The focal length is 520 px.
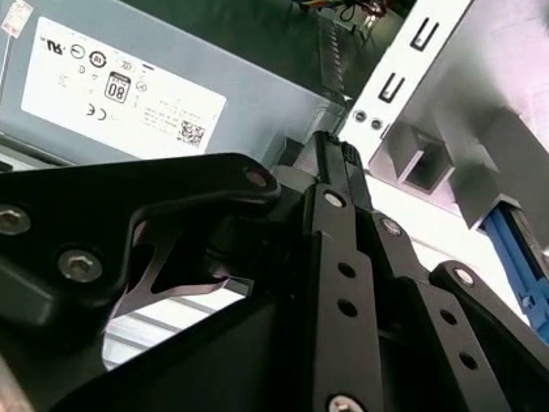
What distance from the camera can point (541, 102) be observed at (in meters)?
0.358

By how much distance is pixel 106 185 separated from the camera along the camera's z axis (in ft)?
0.302

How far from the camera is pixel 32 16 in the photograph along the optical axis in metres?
0.197

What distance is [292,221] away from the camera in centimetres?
11.7

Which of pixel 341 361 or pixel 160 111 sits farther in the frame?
pixel 160 111

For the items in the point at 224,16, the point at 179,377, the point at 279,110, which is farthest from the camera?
the point at 224,16

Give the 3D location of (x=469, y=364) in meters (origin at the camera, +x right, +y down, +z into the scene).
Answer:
(0.032, 0.026, 0.085)

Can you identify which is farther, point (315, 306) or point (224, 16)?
point (224, 16)

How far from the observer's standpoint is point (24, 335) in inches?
2.87

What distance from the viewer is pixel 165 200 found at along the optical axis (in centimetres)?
9.5

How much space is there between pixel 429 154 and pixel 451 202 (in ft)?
0.202

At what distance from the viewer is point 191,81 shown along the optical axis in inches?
8.17

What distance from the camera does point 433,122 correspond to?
37.3cm

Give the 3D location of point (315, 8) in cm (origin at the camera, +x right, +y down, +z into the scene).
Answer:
(2.6, -12.6, 32.6)

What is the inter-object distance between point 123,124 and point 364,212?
13.0 cm

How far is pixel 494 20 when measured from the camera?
0.331 metres

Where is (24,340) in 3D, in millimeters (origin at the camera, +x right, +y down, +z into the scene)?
(-35, 19, 73)

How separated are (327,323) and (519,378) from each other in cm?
4.6

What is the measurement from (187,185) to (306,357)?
47mm

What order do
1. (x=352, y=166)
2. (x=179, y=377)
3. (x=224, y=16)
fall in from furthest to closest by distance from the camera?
(x=224, y=16)
(x=352, y=166)
(x=179, y=377)

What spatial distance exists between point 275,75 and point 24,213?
14.2 cm

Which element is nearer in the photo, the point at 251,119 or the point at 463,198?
the point at 251,119
